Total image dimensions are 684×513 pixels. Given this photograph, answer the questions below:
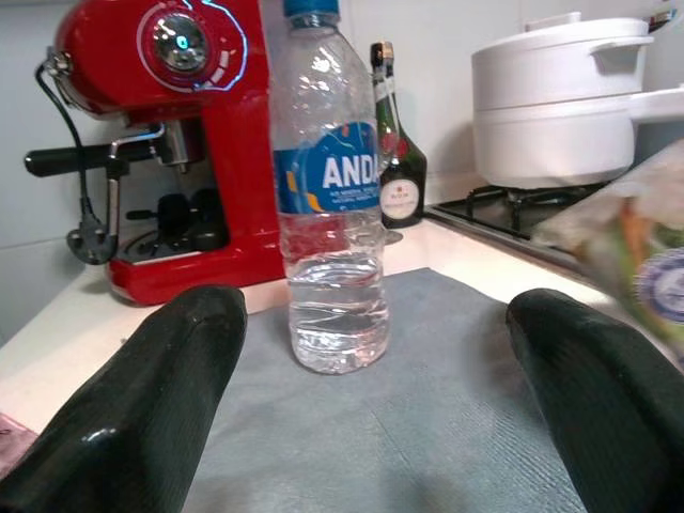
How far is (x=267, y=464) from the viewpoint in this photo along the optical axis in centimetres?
19.7

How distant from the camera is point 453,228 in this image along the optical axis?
0.56 meters

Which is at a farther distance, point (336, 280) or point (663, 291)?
point (336, 280)

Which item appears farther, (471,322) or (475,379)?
(471,322)

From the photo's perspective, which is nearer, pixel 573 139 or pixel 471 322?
pixel 471 322

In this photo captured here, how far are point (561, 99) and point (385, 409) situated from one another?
0.42m

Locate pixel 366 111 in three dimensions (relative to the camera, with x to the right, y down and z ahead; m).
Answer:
(0.013, -0.076, 0.227)

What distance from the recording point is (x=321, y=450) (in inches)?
7.92

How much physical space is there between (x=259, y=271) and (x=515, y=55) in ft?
1.22

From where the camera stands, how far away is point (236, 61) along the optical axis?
0.39 m

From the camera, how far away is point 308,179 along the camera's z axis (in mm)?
225

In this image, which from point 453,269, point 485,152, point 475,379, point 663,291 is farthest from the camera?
point 485,152

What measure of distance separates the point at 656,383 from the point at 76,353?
386mm

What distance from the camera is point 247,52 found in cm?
38.9

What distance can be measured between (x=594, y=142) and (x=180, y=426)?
0.54m

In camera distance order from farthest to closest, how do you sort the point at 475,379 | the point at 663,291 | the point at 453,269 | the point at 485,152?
the point at 485,152 → the point at 453,269 → the point at 475,379 → the point at 663,291

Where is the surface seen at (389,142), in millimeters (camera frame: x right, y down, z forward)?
(61, -148, 560)

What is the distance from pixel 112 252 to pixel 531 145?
475 mm

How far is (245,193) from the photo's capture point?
1.408 ft

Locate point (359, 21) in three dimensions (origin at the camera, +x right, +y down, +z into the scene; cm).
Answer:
(2.5, -32.6, 60.0)

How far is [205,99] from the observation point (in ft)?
1.29

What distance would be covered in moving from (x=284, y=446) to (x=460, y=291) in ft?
0.66

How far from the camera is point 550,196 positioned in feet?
1.72
